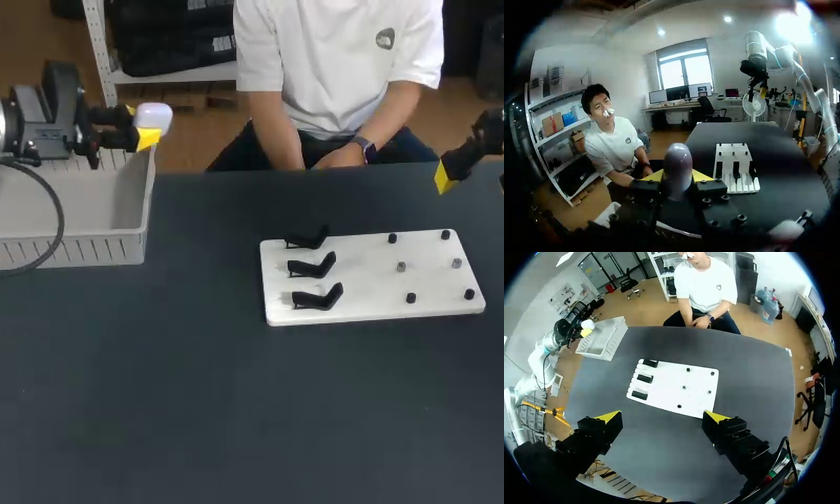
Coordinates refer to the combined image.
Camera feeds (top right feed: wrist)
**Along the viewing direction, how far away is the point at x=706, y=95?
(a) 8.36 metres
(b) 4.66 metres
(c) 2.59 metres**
c

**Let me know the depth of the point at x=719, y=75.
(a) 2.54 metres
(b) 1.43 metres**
a

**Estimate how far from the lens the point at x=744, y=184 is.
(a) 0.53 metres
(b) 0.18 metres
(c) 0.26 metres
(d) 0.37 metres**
c

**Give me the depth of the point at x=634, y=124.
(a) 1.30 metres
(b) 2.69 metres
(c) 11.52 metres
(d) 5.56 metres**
b

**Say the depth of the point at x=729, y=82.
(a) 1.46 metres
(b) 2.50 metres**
b

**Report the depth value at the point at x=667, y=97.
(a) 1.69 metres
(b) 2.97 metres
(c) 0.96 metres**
b

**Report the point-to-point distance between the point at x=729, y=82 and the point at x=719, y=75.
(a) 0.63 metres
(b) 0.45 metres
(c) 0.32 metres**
c

